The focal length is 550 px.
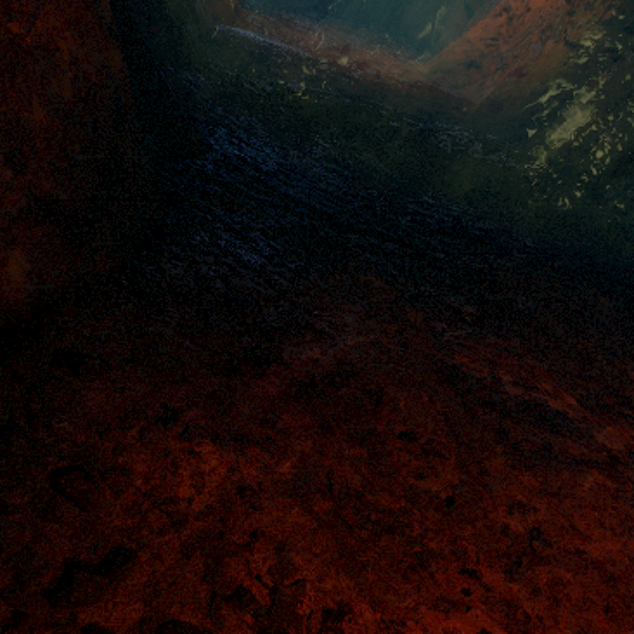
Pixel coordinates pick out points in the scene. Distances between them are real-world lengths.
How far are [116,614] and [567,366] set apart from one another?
2606 millimetres

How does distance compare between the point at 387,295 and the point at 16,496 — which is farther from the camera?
the point at 387,295

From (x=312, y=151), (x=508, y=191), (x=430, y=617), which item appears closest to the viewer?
(x=430, y=617)

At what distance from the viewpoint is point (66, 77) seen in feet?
6.83

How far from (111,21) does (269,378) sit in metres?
1.62

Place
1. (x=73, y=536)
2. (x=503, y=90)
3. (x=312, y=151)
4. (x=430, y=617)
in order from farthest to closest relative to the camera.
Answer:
(x=503, y=90) > (x=312, y=151) > (x=430, y=617) > (x=73, y=536)

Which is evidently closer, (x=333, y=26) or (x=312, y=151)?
(x=312, y=151)

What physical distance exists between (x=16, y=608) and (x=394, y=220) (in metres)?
3.46

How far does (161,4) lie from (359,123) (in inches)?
78.9

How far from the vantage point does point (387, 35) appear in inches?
529

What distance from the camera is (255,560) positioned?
4.69ft

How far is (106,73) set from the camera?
2.32 m

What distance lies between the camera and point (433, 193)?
5.00 m

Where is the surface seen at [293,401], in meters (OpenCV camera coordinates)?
(-0.09, 0.33, 2.05)

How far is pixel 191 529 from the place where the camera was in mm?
1424

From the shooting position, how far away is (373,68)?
9.59 meters

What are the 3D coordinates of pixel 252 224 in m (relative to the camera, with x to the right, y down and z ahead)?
(-0.38, -0.50, 3.19)

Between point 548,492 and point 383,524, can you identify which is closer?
point 383,524

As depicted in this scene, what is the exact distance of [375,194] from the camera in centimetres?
445

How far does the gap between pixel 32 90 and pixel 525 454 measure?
2190 mm

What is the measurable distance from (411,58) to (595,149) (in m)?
7.25

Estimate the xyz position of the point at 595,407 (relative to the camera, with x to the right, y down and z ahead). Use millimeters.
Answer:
(1309, 453, 2720)

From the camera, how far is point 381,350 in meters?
2.52
